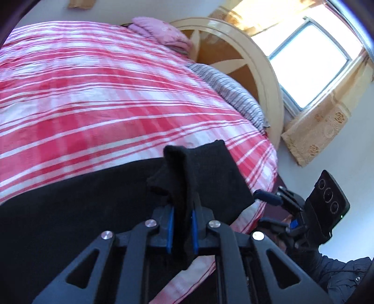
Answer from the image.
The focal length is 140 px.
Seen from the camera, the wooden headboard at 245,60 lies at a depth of 33.2 inches.
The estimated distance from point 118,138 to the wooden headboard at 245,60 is 45.3 inches.
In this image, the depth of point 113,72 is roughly 11.1 inches.
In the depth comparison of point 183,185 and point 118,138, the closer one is point 183,185.
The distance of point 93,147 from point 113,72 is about 9.7 inches.
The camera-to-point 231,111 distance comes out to 23.2 inches.
